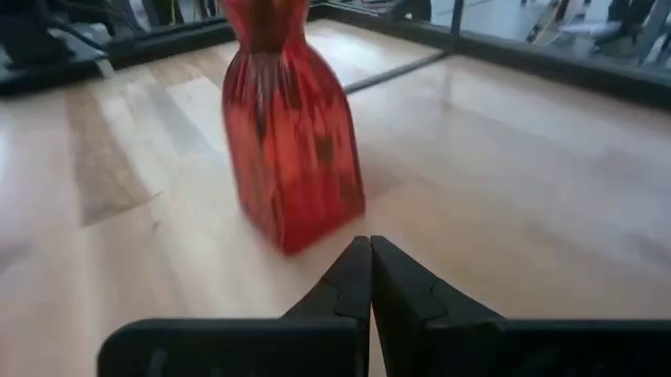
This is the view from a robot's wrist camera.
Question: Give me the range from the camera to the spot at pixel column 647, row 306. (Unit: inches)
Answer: 5.1

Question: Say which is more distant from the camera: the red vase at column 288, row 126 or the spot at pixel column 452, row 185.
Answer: spot at pixel column 452, row 185

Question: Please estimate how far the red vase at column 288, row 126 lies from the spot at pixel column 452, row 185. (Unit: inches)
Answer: 4.1

